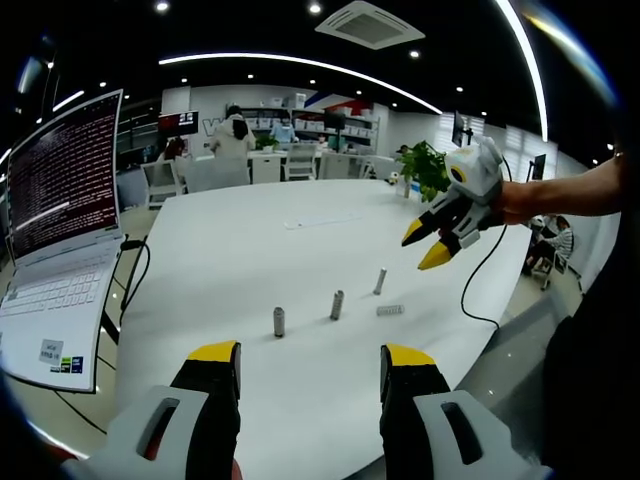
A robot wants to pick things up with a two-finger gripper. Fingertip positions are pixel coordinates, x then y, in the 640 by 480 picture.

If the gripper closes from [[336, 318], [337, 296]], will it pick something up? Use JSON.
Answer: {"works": true}

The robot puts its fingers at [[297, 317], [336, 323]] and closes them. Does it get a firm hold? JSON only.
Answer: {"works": false, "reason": "misses"}

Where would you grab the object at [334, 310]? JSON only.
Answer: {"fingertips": [[319, 304], [355, 308]]}

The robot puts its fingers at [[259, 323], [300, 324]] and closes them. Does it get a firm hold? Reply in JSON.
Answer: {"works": true}

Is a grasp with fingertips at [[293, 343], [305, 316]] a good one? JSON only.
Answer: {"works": false, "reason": "misses"}

